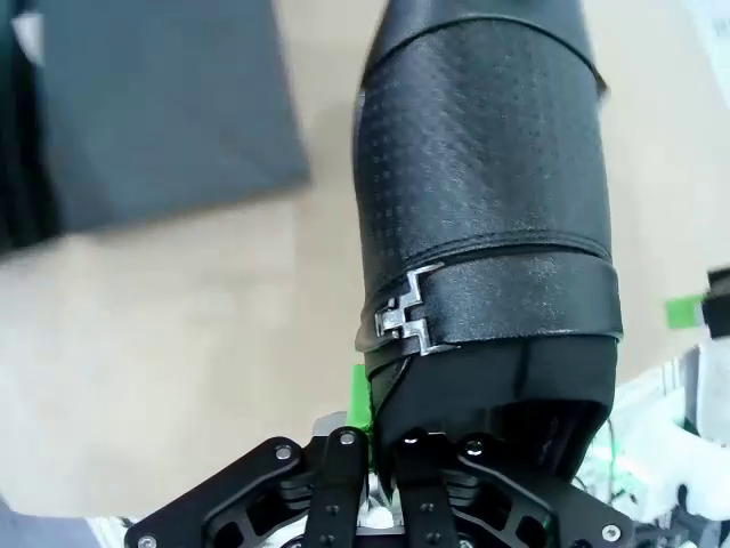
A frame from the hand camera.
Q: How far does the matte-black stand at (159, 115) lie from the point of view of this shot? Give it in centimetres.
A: It's 26.8 cm away.
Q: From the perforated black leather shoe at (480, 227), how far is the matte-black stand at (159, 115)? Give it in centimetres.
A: My estimate is 27.5 cm.
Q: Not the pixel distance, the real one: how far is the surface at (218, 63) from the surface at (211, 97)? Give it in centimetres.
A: Close to 2.7 cm.
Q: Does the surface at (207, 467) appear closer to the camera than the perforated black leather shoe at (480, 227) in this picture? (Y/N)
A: N
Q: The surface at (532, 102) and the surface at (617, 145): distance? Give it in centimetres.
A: Best guess: 42.1 cm.
